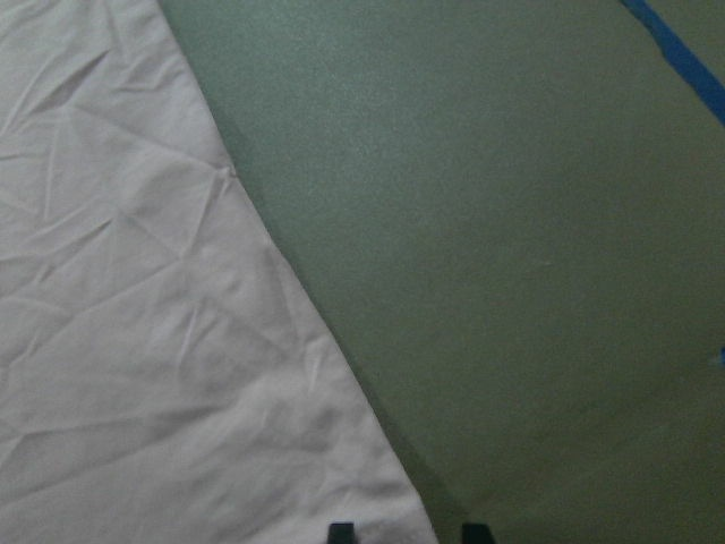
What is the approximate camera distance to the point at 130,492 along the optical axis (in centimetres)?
16.5

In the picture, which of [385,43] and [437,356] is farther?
[385,43]

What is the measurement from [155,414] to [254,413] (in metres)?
0.033

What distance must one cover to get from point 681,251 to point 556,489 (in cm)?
9.0

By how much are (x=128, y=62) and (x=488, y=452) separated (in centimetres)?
20.0

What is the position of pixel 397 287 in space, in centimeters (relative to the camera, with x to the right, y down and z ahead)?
(1.1, 0.6, 17.9)

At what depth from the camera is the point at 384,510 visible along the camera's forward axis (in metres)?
0.158

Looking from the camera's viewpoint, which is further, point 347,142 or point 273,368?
point 347,142

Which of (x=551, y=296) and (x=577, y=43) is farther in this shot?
(x=577, y=43)

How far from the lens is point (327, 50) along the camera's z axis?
8.24 inches

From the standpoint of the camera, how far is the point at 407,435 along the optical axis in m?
0.165

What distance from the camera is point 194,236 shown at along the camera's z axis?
0.188 meters

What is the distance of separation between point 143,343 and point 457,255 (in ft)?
0.365

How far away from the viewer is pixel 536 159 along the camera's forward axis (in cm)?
19.0

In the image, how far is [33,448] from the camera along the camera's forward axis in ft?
0.560

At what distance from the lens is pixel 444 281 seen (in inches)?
7.04

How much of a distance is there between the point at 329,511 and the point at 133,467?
0.064m

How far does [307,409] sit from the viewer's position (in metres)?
0.168

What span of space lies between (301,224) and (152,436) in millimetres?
86

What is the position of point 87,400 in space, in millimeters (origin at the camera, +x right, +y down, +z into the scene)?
(-92, 43, 174)

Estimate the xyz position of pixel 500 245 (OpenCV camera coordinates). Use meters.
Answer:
(0.047, -0.009, 0.181)
